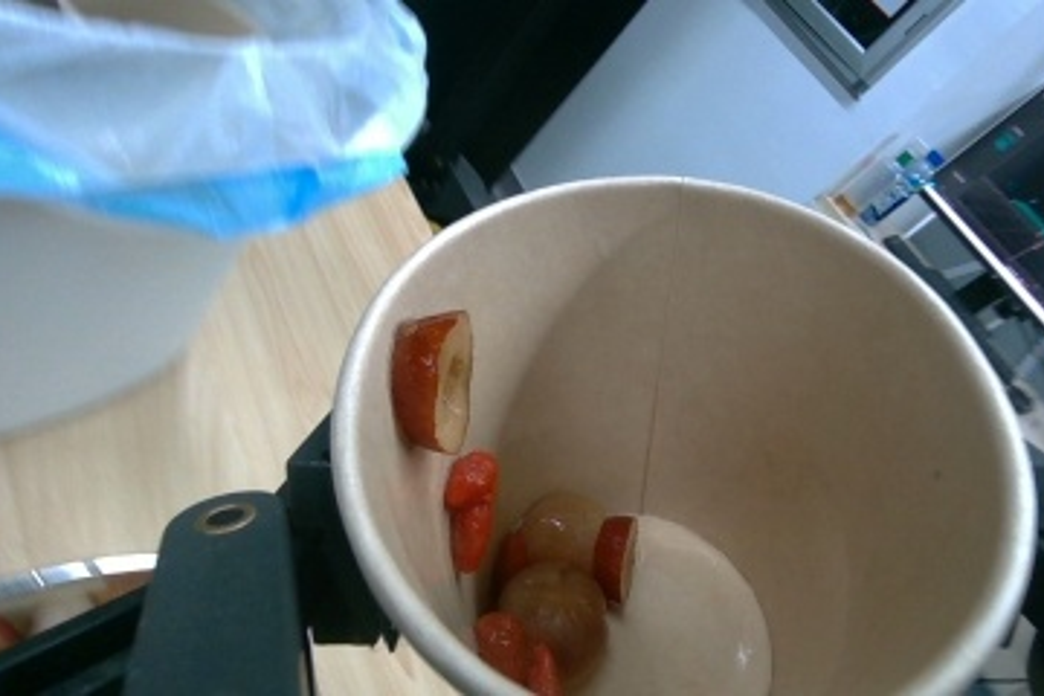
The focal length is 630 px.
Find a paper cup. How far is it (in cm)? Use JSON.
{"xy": [735, 384], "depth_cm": 12.4}
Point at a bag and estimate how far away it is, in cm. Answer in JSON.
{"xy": [210, 117], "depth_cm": 19.7}
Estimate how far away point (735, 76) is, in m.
1.469
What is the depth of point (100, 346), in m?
0.302
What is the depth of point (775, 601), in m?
0.125
